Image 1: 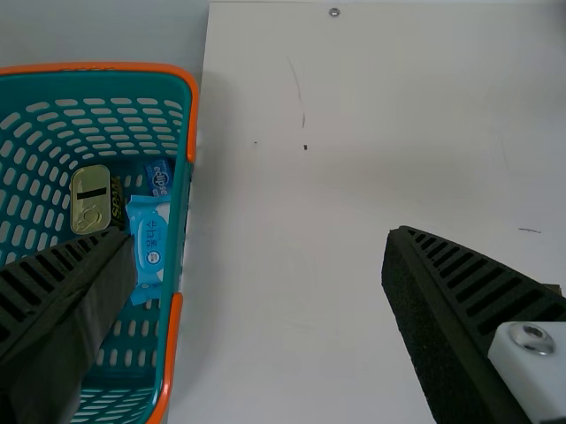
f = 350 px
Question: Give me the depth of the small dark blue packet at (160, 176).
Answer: approx. 0.512 m

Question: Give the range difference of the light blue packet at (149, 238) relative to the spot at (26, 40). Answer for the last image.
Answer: approx. -0.068 m

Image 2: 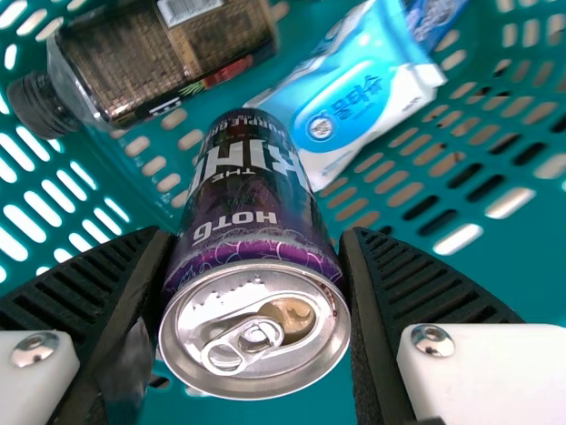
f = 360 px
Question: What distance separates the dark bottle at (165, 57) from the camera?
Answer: approx. 0.198 m

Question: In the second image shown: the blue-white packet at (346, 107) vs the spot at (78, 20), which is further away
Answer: the blue-white packet at (346, 107)

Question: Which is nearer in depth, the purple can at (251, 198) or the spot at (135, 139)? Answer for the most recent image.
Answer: the purple can at (251, 198)

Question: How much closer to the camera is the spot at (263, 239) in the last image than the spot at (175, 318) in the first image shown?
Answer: 0.180 m

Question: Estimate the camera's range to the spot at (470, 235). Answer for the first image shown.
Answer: approx. 0.363 m

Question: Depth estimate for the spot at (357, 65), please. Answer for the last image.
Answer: approx. 0.229 m

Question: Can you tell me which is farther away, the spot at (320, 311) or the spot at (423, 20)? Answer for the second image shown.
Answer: the spot at (423, 20)

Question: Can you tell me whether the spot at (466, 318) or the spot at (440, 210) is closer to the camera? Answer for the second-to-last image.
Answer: the spot at (466, 318)

